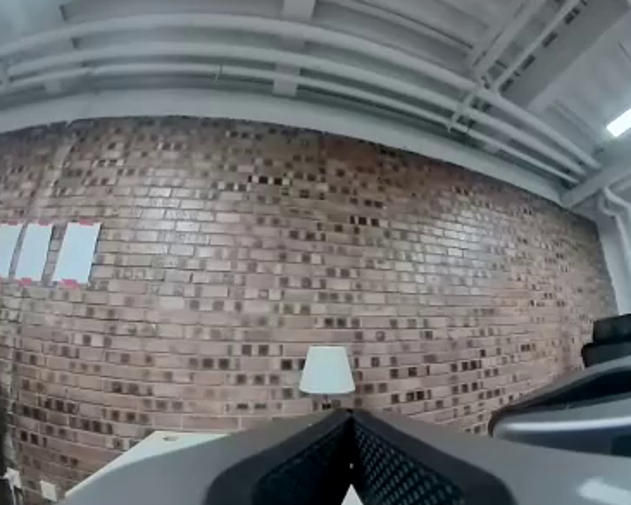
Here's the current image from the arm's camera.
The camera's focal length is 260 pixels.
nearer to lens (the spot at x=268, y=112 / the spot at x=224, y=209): spot at x=224, y=209
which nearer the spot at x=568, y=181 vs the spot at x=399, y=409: spot at x=399, y=409
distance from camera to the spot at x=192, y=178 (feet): 4.1
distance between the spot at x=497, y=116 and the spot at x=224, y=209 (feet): 6.3
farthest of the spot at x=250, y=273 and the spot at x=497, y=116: spot at x=497, y=116
